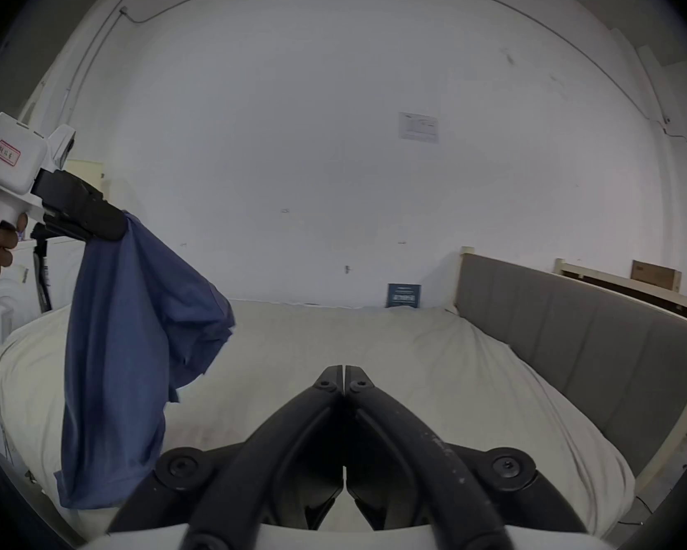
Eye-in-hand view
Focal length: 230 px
From where the picture was taken, the point at [336, 305] is about 125 cm away.
The point at [469, 225] sits 116 cm from the camera.
The point at [217, 274] and the point at [469, 225] sit about 145 cm from each other.
The point at [336, 305] lies at a distance from the point at [387, 76] of about 133 cm.
The point at [277, 219] appears at a camera distance of 116 cm.
The depth of the point at [260, 266] is 121 cm.
Taking depth into account, the point at [351, 262] and the point at [277, 219] are 45 cm apart.
The depth of the point at [387, 76] is 99 cm.
